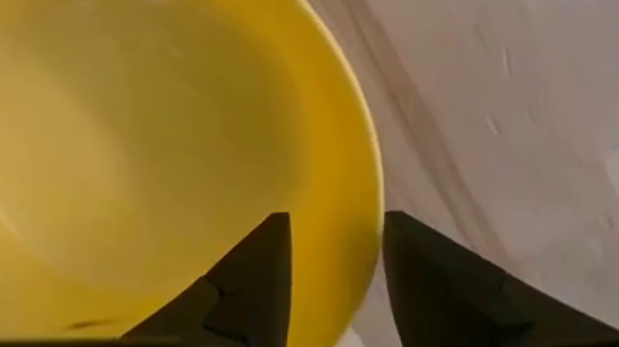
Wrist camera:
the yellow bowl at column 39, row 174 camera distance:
133 mm.
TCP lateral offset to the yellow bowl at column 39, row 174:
79 mm left.
